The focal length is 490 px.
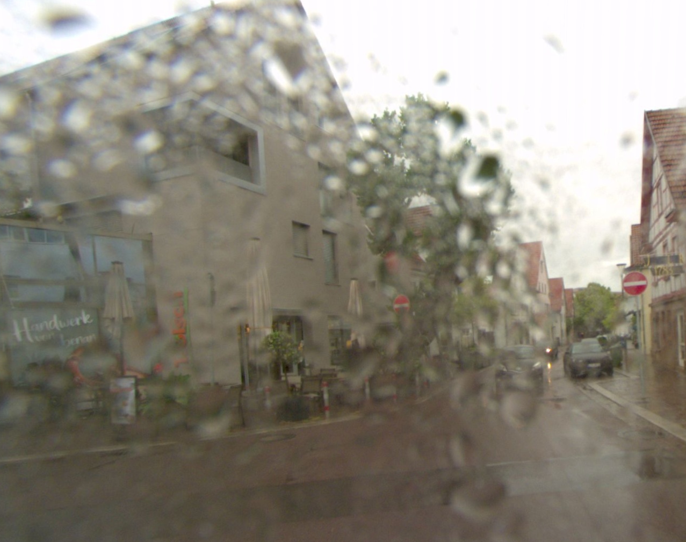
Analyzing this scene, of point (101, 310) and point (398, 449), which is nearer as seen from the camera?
point (398, 449)

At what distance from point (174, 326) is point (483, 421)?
38.0 ft

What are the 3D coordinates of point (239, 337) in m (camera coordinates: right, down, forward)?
(-3.29, 2.38, 18.38)

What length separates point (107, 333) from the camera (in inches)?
683

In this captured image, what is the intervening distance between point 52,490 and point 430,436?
5331 millimetres

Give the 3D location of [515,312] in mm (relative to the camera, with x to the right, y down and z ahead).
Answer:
(18786, 4149, 50546)

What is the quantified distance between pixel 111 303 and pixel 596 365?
639 inches

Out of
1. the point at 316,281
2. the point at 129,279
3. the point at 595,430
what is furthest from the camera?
the point at 316,281

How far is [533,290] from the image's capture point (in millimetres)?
58528

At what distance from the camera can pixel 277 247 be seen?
789 inches

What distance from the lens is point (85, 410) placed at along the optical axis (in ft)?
54.3

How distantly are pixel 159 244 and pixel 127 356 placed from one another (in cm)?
369

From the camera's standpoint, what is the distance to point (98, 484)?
7.32 m

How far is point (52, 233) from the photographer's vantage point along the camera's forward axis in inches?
667

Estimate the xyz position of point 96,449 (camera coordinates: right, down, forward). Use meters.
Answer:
(-4.17, 3.23, 9.80)

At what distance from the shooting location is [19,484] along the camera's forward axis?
7.78m

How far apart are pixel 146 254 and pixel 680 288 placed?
18276 millimetres

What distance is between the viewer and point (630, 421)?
26.2 feet

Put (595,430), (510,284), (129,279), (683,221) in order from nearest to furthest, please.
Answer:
(595,430)
(683,221)
(129,279)
(510,284)

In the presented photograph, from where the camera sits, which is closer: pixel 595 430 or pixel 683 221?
pixel 595 430

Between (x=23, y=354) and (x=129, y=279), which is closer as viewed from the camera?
(x=23, y=354)

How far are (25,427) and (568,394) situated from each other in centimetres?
1502

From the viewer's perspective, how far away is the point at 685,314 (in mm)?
14580
